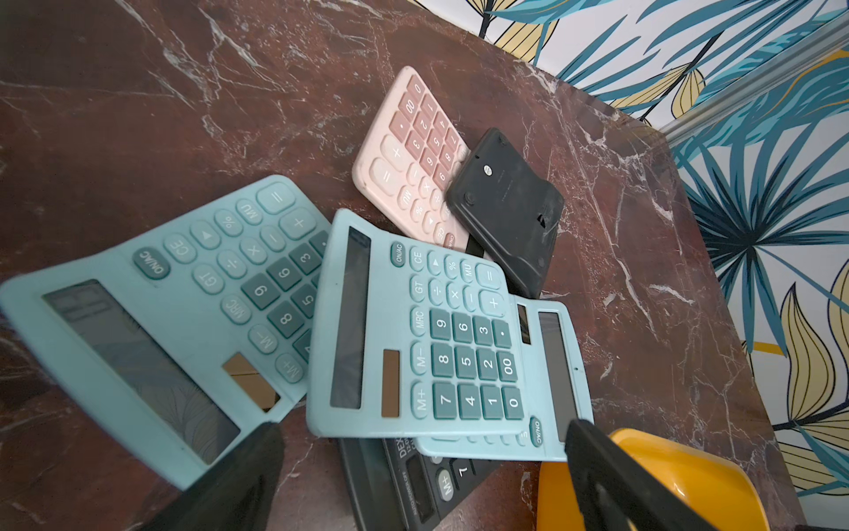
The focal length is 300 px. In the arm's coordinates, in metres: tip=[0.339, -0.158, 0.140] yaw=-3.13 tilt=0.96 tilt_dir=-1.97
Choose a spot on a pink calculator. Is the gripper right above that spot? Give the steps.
Pink calculator: pixel (414, 150)
Going straight down, the gripper lands at: (361, 418)
Error right in the picture ~ 0.029 m
Error up in the picture ~ 0.170 m
Picture right, in the arm's axes = (cos(yaw), sin(yaw)) = (cos(-3.13), sin(-3.13)) = (-1.000, -0.012)
Picture up, in the arm's axes = (-sin(yaw), cos(yaw)) = (0.012, -1.000)
Move = error right * picture right + error up * picture up = 0.029 * (-1.000, -0.012) + 0.170 * (0.012, -1.000) = (-0.027, -0.170) m
New position = tip + move = (0.339, -0.158) + (-0.027, -0.170) = (0.312, -0.328) m
Length of the move = sqrt((-0.027)**2 + (-0.170)**2) = 0.172 m
Lined up (within 0.02 m)? 0.172 >= 0.02, so no
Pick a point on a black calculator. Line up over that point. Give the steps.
Black calculator: pixel (405, 487)
Going straight down, the gripper lands at: (361, 418)
Error right in the picture ~ 0.043 m
Error up in the picture ~ -0.040 m
Picture right, in the arm's axes = (cos(yaw), sin(yaw)) = (cos(-3.13), sin(-3.13)) = (-1.000, -0.012)
Picture up, in the arm's axes = (-sin(yaw), cos(yaw)) = (0.012, -1.000)
Move = error right * picture right + error up * picture up = 0.043 * (-1.000, -0.012) + (-0.040) * (0.012, -1.000) = (-0.043, 0.039) m
New position = tip + move = (0.339, -0.158) + (-0.043, 0.039) = (0.296, -0.119) m
Length of the move = sqrt((-0.043)**2 + 0.039**2) = 0.058 m
Lined up already (within 0.02 m)? 0.058 >= 0.02, so no
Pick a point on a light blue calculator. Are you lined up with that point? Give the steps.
Light blue calculator: pixel (166, 327)
Going straight down, the gripper lands at: (361, 418)
Error right in the picture ~ -0.093 m
Error up in the picture ~ 0.039 m
Picture right, in the arm's axes = (cos(yaw), sin(yaw)) = (cos(-3.13), sin(-3.13)) = (-1.000, -0.012)
Picture up, in the arm's axes = (-sin(yaw), cos(yaw)) = (0.012, -1.000)
Move = error right * picture right + error up * picture up = -0.093 * (-1.000, -0.012) + 0.039 * (0.012, -1.000) = (0.093, -0.038) m
New position = tip + move = (0.339, -0.158) + (0.093, -0.038) = (0.432, -0.196) m
Length of the move = sqrt(0.093**2 + (-0.038)**2) = 0.100 m
Lined up (within 0.02 m)? 0.100 >= 0.02, so no
